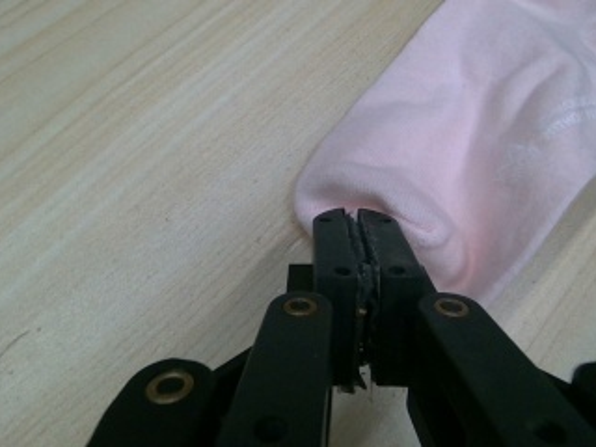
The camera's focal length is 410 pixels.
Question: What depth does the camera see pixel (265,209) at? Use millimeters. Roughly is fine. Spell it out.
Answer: one hundred twenty-one millimetres

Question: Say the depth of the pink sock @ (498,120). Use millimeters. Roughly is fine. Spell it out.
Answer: one hundred twelve millimetres

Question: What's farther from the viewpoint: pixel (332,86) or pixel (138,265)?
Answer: pixel (332,86)

